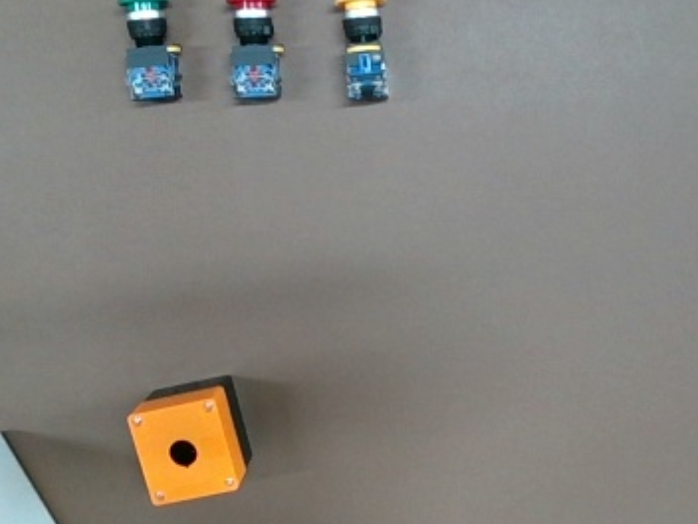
> Okay, the yellow button seen at [361, 44] versus the spot at [16, 439]: which one's closer to the camera?
[A] the spot at [16, 439] [B] the yellow button seen at [361, 44]
B
> distance from camera to the spot at [480, 336]?
[A] 64 centimeters [B] 45 centimeters [C] 31 centimeters [D] 91 centimeters
A
> Work out how far the spot at [465, 308] is from the yellow button seen at [361, 44].
[A] 4 centimeters [B] 13 centimeters [C] 23 centimeters [D] 8 centimeters
C
> What distance separates the spot at [24, 52] from the camera?
[A] 210 centimeters [B] 115 centimeters [C] 63 centimeters
C
